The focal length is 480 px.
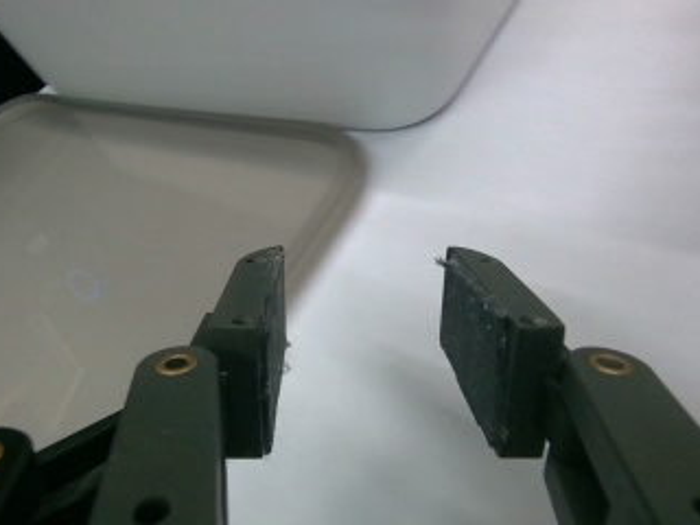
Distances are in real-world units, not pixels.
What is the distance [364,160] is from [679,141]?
0.106m

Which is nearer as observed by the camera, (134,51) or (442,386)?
(442,386)

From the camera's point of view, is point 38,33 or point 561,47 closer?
point 561,47

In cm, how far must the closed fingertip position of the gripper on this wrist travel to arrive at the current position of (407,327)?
3.4

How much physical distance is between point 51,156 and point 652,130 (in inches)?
12.24

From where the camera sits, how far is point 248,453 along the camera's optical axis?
7.6cm

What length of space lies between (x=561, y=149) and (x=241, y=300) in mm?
134

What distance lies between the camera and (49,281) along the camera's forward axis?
206 millimetres

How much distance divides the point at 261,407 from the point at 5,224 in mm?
251

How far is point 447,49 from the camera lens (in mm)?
180

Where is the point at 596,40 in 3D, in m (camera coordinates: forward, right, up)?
(0.201, 0.102, 0.092)

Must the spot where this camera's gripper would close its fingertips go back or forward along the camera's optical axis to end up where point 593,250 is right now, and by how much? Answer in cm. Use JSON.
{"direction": "forward", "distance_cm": 2.7}

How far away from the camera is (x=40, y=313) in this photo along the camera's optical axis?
7.62 inches

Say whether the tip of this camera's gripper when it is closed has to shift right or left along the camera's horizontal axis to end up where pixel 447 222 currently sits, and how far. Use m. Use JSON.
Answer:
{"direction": "right", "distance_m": 0.029}

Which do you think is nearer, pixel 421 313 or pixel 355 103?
pixel 421 313

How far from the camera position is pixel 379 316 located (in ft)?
0.479

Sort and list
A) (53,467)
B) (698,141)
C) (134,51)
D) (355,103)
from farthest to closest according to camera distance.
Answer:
(134,51) > (355,103) > (698,141) > (53,467)

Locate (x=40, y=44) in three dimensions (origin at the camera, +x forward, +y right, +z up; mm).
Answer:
(266, -180, 127)

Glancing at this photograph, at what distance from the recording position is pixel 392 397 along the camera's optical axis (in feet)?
0.422

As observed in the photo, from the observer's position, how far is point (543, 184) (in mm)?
160

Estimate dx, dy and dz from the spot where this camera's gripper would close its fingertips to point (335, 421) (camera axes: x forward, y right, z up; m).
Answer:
(0.016, -0.007, -0.037)

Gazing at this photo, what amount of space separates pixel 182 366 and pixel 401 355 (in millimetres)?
77

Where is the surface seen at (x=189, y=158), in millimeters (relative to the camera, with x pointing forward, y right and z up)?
(231, -80, 51)

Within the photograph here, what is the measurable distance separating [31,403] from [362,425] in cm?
12.4

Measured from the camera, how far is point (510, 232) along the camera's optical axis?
152 millimetres

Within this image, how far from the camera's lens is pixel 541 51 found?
0.207 metres

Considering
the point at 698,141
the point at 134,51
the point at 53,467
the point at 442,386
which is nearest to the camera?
the point at 53,467
